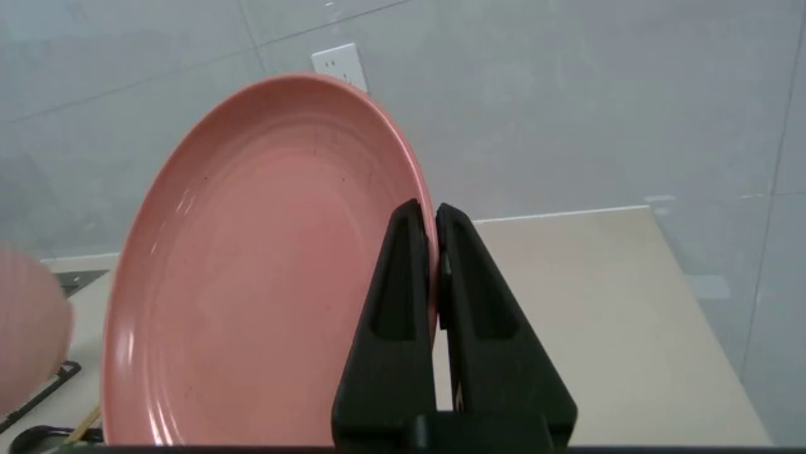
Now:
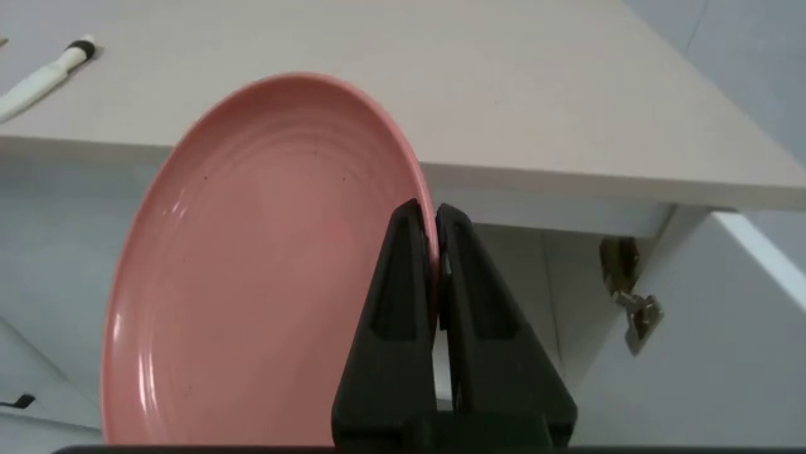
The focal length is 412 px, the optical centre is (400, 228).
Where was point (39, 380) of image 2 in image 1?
out of view
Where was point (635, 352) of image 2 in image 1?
out of view
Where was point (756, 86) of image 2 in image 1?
out of view
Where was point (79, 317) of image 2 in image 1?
out of view
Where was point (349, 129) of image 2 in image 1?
moved
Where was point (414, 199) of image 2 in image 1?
on the gripper
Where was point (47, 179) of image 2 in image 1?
out of view
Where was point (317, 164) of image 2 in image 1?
moved
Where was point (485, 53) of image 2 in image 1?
hidden
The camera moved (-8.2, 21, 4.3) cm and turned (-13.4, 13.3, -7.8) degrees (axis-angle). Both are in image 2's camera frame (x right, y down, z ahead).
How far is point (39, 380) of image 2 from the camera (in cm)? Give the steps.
Same point in image 1: out of view, so can't triangulate
Depth by eye ≈ 76.2 cm
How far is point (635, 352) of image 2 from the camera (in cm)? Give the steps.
Same point in image 1: out of view, so can't triangulate
Depth by eye ≈ 32.7 cm
